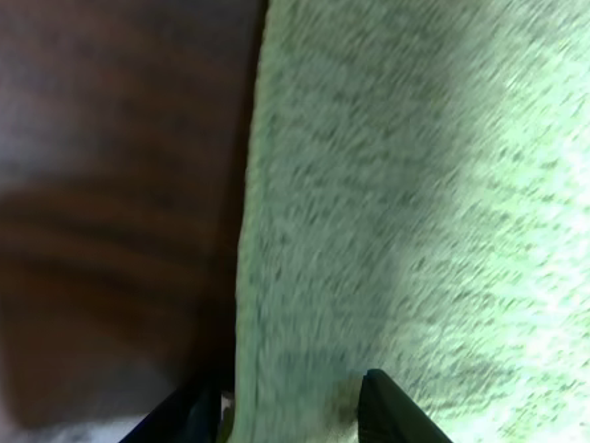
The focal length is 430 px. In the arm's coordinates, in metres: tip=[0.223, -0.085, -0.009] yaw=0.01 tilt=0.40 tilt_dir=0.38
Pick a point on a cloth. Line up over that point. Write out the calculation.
Cloth: at (472, 256)
Spot straight below the gripper: (281, 389)
Error right in the image ≈ 0.051 m
Error up in the image ≈ 0.024 m
Image right, in the arm's axes = (cos(yaw), sin(yaw)) = (cos(0.01), sin(0.01)) = (1.000, 0.010)
Image up, in the arm's axes = (-sin(yaw), cos(yaw)) = (-0.010, 1.000)
Move = error right × image right + error up × image up = 0.051 × (1.000, 0.010) + 0.024 × (-0.010, 1.000) = (0.051, 0.025) m
Target = tip + move = (0.223, -0.085) + (0.051, 0.025) = (0.274, -0.060) m
Length of the move = √(0.051² + 0.025²) = 0.057 m
Lined up to begin with (within 0.02 m)? 0.057 ≥ 0.02, so no
